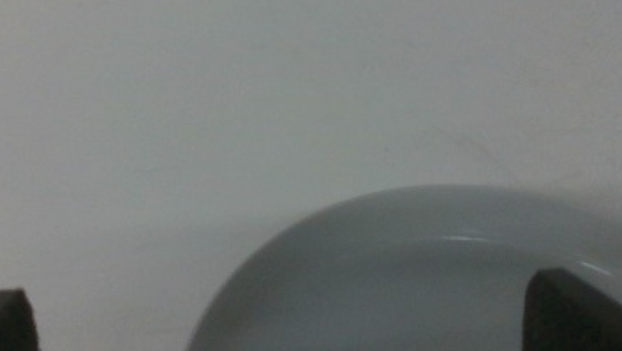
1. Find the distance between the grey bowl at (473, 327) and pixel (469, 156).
8.6 centimeters.
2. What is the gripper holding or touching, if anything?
Nothing can be seen held between the gripper's fingers.
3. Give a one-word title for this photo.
Dish
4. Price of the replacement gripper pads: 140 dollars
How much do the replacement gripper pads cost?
140 dollars
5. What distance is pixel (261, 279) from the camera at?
26.5 centimeters.
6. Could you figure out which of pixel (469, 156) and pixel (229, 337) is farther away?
Pixel (469, 156).
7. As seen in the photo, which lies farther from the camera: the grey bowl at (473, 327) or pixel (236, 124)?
Pixel (236, 124).
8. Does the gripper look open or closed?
Open
